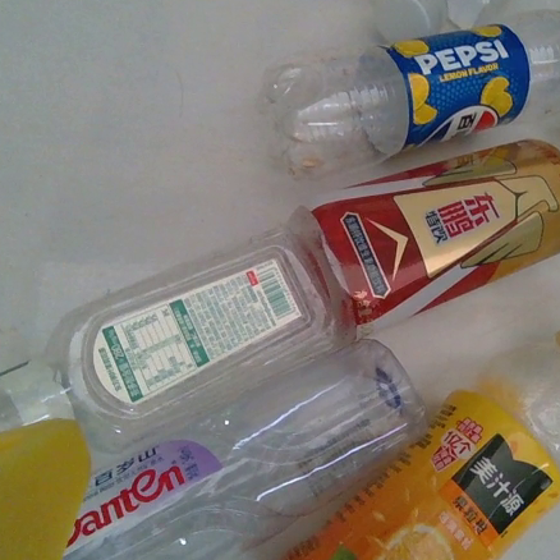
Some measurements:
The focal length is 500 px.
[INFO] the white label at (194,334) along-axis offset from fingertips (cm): 9.0
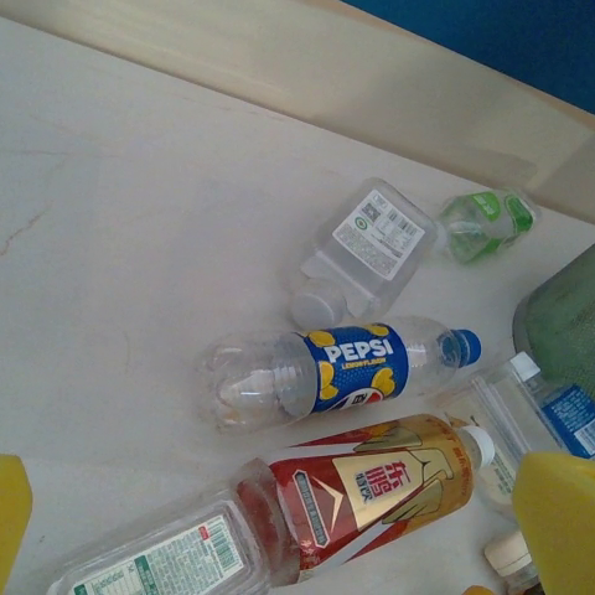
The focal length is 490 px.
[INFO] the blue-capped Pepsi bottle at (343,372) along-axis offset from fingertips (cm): 19.3
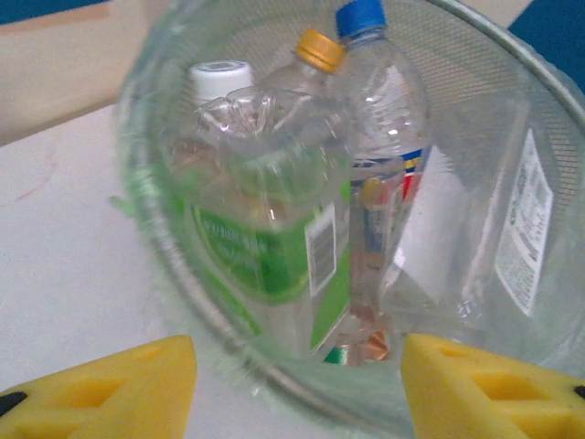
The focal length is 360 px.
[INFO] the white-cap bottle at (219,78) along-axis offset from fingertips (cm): 11.1
